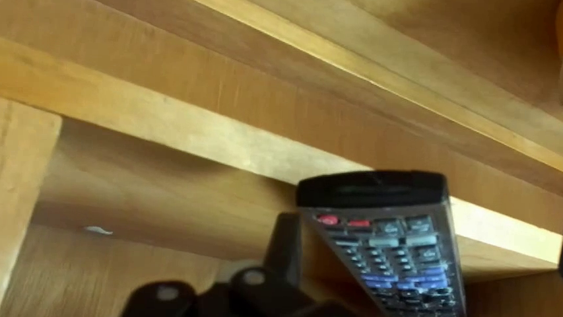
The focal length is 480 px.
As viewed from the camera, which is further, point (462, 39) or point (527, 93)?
point (527, 93)

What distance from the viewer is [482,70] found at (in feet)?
1.19

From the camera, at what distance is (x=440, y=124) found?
41.0 cm

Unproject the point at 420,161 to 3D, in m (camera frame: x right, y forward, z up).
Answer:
(0.124, 0.420, -0.003)

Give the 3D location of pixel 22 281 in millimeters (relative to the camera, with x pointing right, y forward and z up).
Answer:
(-126, 253, -61)

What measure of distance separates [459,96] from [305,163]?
259mm

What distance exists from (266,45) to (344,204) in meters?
0.21

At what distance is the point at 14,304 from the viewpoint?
0.25 m

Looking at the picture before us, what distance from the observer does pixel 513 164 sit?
463 millimetres

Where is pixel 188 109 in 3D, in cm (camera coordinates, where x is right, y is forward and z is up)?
(-3.1, 16.8, 1.6)

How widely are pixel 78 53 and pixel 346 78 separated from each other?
0.18m

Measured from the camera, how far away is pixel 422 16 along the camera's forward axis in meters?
0.32

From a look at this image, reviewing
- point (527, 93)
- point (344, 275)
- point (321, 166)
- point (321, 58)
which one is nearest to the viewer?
point (321, 166)

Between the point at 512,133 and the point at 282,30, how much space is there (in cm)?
24.7

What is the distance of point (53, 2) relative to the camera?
0.31 meters

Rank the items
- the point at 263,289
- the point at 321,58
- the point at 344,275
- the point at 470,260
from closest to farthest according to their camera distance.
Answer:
1. the point at 263,289
2. the point at 470,260
3. the point at 344,275
4. the point at 321,58

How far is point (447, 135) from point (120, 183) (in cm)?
31.2

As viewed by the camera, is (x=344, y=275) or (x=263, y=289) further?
(x=344, y=275)

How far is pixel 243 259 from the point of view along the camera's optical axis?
0.30 meters

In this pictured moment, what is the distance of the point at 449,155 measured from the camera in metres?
0.44

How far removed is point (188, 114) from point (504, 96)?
0.31 meters

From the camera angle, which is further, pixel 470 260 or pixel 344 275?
pixel 344 275

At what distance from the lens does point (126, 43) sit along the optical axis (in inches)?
12.71
